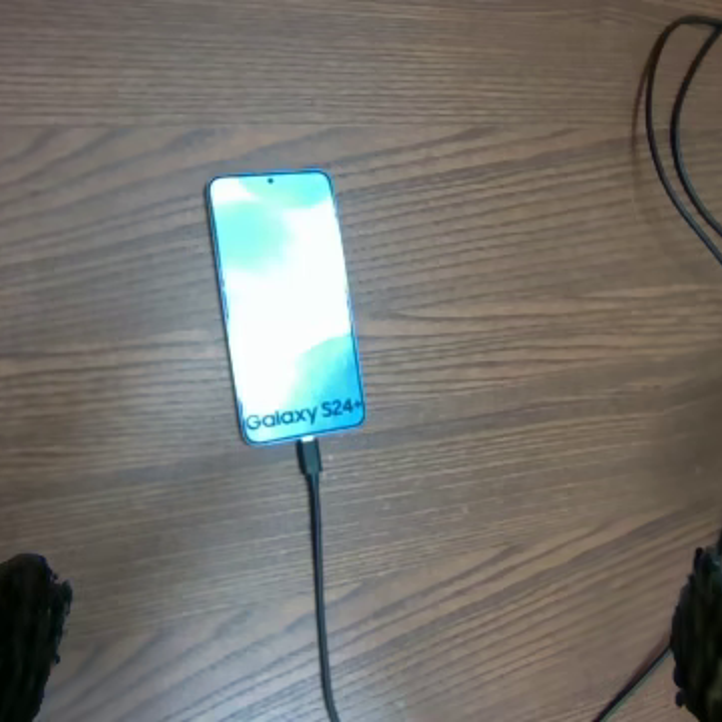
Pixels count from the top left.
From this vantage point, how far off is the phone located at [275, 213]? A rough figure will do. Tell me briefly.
The depth is 15 in.
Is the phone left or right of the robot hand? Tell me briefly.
Left.
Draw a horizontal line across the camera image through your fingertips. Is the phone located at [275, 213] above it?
Yes.
